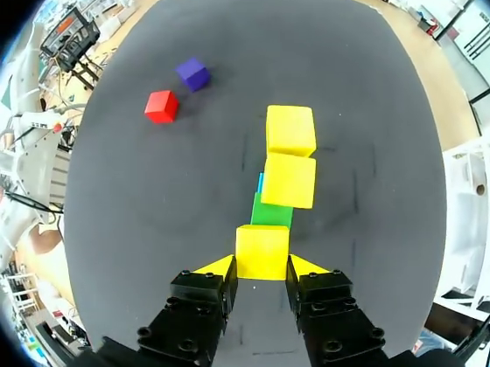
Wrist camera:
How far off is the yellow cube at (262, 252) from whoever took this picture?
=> 3.7 inches
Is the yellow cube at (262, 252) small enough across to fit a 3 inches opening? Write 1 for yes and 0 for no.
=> 1
